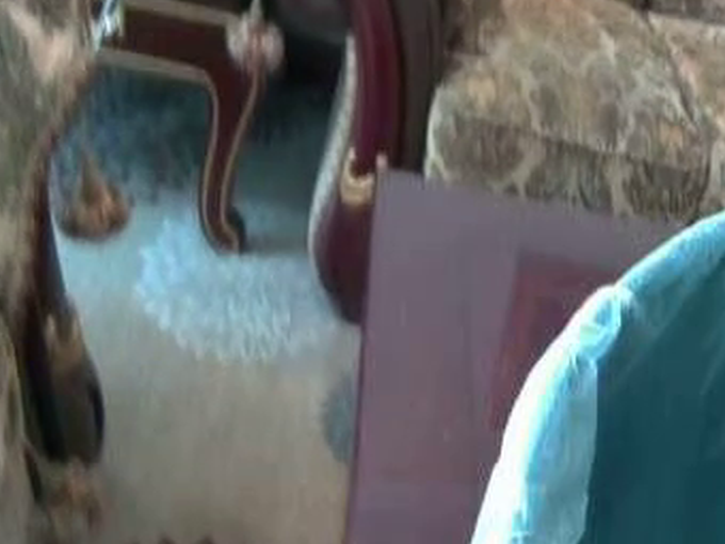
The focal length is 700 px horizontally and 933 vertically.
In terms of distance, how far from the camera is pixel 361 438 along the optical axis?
60.4 centimetres

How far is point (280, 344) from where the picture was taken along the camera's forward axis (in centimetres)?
143.3

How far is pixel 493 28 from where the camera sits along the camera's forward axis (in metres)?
1.367

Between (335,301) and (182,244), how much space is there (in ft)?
1.178

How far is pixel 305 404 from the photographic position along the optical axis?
1.340m

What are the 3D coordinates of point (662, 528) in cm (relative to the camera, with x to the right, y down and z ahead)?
(9.6, 6.1, 20.5)

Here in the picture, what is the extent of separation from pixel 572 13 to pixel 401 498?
119.4 cm

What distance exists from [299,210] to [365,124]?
17.69 inches

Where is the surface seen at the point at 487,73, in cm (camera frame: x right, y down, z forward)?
(23.4, -27.1, 128.4)

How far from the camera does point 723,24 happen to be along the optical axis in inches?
66.37

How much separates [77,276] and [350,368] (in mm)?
565

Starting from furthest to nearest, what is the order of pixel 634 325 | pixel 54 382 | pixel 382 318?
1. pixel 54 382
2. pixel 382 318
3. pixel 634 325

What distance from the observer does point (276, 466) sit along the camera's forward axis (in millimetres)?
1246

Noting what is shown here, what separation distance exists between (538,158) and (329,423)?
53.7 cm

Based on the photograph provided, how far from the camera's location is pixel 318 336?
146.2cm

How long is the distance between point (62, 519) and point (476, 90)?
840 millimetres

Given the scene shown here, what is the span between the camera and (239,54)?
1.295m

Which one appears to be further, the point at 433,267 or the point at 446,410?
the point at 433,267

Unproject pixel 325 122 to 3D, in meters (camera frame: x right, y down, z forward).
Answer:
(-0.091, -0.301, 1.965)

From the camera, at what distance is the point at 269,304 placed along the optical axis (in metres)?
1.499

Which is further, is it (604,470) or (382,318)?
(382,318)

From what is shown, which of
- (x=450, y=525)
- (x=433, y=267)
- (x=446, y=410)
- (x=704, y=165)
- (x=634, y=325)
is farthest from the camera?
(x=704, y=165)

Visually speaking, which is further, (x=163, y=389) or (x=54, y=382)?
(x=163, y=389)
